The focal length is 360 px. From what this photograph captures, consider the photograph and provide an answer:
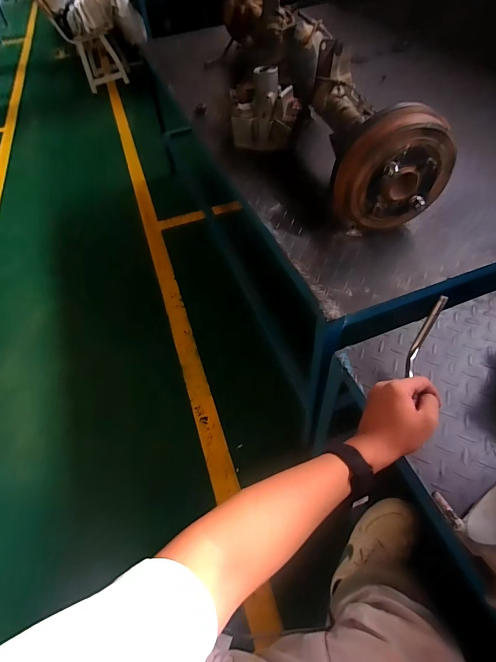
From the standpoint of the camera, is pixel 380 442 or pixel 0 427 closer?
pixel 380 442

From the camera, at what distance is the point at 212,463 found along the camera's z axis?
1.18 m

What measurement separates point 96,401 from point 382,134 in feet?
4.56

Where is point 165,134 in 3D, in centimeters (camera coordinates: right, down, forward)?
(-44.1, -105.1, 191.5)

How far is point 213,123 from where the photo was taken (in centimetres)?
112.0

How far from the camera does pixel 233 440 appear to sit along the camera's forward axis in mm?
1195

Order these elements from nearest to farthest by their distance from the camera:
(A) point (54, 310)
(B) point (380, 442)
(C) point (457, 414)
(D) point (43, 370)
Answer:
(B) point (380, 442) → (C) point (457, 414) → (D) point (43, 370) → (A) point (54, 310)

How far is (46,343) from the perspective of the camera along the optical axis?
152.9 centimetres

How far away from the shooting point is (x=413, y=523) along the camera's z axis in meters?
0.72

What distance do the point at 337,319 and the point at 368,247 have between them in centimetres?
20.4

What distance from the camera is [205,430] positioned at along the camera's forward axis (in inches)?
48.52

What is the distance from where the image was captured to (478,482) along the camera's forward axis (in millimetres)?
470

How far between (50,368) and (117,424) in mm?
357

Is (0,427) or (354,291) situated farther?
(0,427)

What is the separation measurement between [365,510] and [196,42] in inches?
68.79

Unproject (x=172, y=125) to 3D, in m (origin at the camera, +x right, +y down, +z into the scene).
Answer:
(-0.397, -1.077, 1.874)

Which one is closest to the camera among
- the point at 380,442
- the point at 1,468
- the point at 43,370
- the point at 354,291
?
the point at 380,442

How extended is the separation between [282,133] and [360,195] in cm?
38.2

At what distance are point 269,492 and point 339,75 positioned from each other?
898mm

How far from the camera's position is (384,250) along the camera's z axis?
74.5 centimetres

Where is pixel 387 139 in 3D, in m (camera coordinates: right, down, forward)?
(0.238, -0.325, 0.610)

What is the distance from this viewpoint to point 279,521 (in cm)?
39.0

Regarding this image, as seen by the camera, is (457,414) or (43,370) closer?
(457,414)
